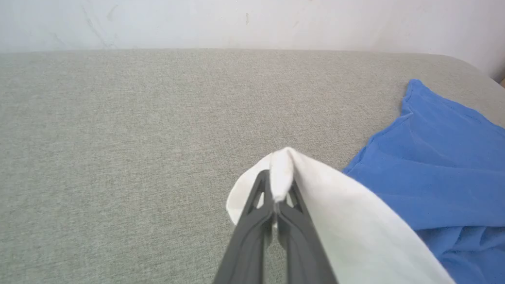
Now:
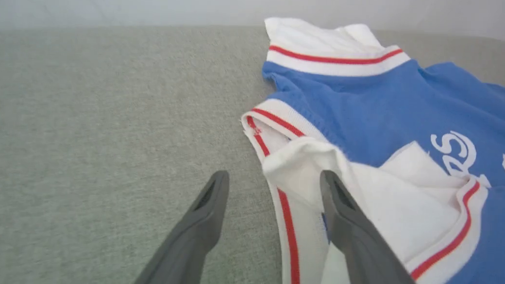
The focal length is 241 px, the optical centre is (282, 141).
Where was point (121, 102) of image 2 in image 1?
[112, 98]
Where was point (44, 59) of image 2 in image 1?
[57, 72]
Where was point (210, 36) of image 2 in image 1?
[184, 54]
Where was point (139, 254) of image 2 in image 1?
[117, 186]
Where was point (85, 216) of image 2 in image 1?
[83, 165]
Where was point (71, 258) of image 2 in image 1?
[72, 188]
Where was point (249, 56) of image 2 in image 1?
[213, 68]
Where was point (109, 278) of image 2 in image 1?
[96, 199]
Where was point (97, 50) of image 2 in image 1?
[97, 65]
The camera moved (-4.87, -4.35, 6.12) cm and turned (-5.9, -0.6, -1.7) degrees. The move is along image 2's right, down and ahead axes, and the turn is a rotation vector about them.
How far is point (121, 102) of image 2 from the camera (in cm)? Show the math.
Same point in image 1: (112, 98)
Lens distortion: small
Without the rotation = (112, 98) rotated by (5.9, 0.6, 1.7) degrees = (113, 67)
Shift in y = 67 − 102 = -35 px
Pixels from centre = 67 − 141 = -74 px
Depth = (focal length × move down − pixels from centre × move ahead) / shift = (241 × (-4.35) − (-74) × 6.12) / (-35) = (-1048.35 − (-452.88)) / (-35) = -595.47 / (-35) = 17.0 cm
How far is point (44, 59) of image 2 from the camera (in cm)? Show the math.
Same point in image 1: (57, 72)
Lens distortion: too large to triangulate
Estimated depth ≈ 18.6 cm
